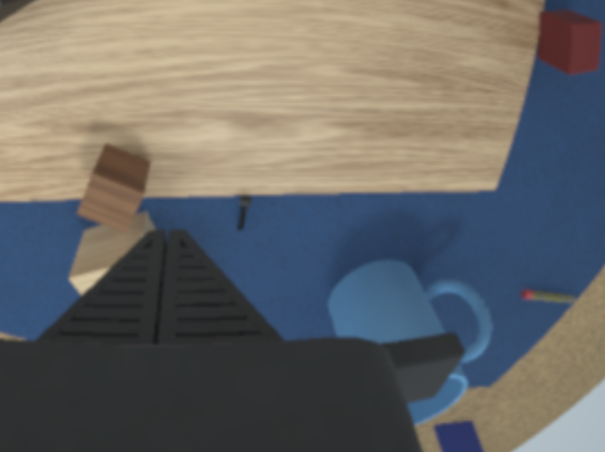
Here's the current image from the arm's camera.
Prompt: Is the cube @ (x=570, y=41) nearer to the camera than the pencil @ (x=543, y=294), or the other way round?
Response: The cube

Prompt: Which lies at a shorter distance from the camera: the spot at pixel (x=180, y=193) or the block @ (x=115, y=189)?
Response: The block @ (x=115, y=189)

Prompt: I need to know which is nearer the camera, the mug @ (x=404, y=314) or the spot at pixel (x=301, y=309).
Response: The mug @ (x=404, y=314)

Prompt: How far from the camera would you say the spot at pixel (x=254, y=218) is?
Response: 10.4 in

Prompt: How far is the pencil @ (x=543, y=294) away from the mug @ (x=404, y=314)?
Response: 9.5 in

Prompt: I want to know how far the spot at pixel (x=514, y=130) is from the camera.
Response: 10.4 in

